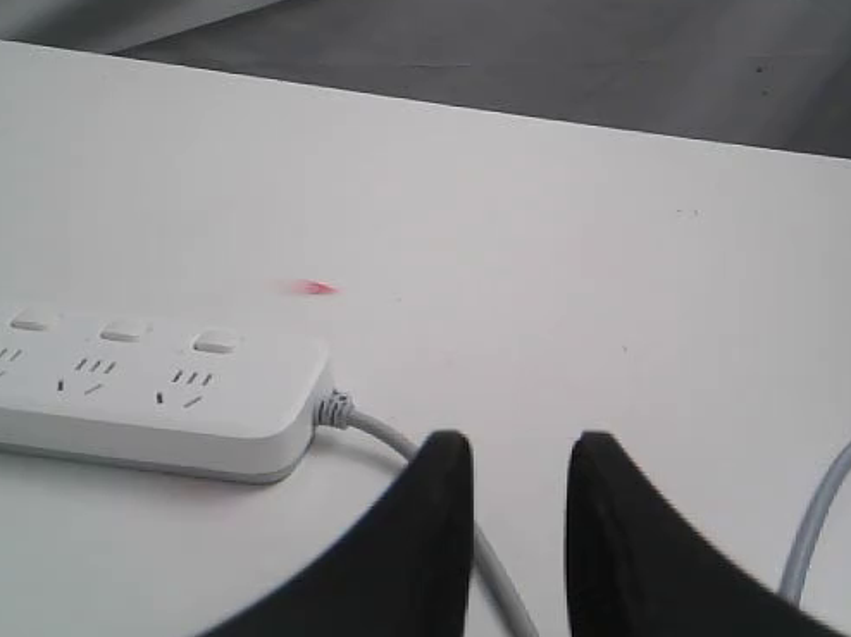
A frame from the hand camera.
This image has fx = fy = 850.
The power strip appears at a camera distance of 350 mm.
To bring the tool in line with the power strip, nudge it left.
